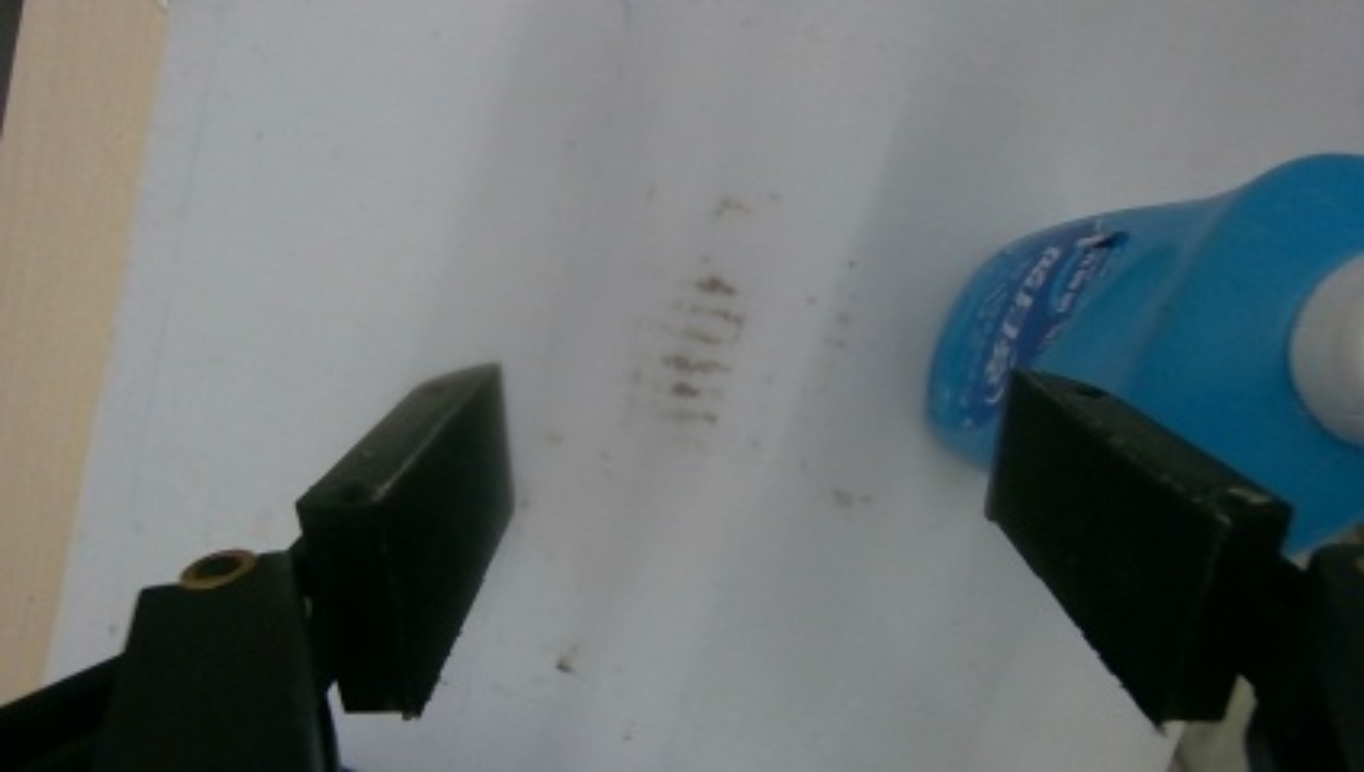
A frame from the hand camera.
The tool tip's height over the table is 18 centimetres.
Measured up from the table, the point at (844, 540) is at 0 centimetres.
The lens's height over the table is 29 centimetres.
